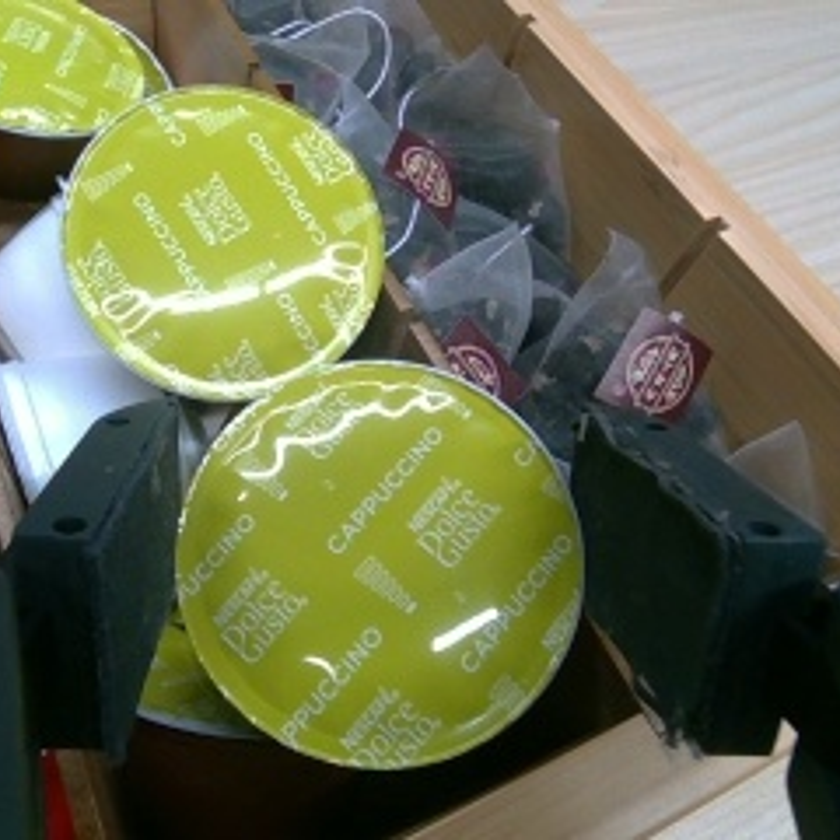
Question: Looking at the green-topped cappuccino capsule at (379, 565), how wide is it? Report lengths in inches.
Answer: 1.8 in

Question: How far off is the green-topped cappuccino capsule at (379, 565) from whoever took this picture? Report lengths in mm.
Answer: 83 mm

